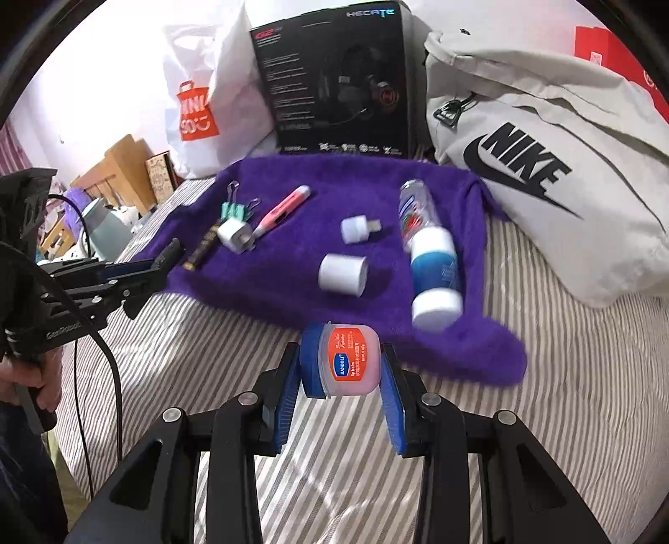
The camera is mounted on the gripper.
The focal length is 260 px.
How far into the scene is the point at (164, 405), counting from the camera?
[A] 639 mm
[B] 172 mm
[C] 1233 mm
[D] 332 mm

B

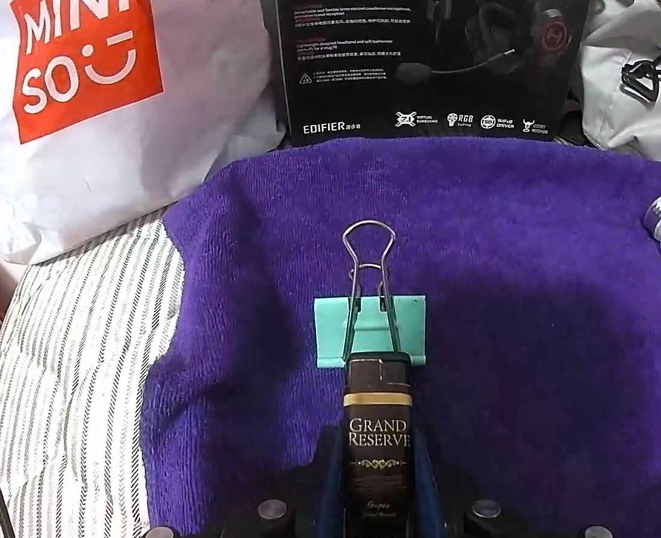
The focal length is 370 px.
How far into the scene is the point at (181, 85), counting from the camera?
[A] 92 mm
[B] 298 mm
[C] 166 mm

C

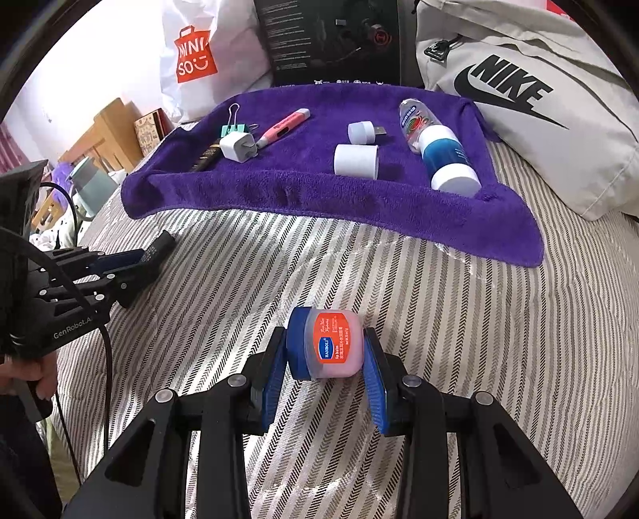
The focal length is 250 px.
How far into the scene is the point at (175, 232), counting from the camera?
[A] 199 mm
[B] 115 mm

A

